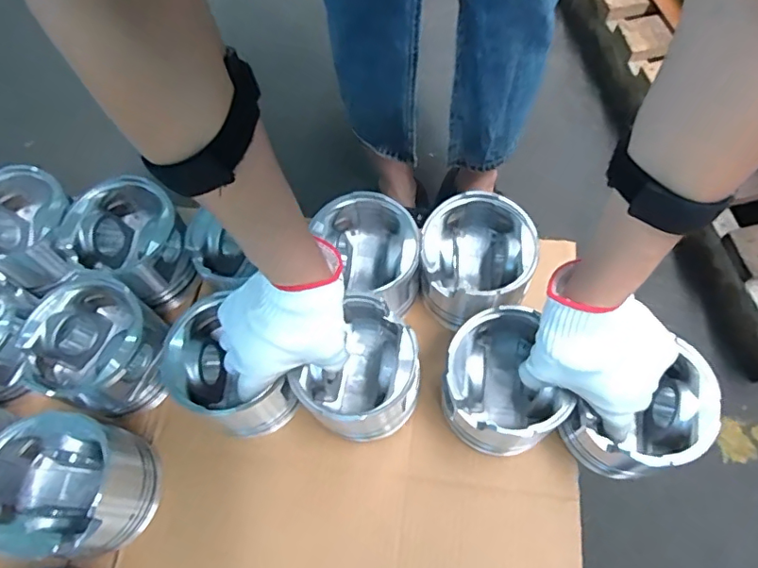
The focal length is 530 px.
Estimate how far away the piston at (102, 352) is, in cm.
49.9
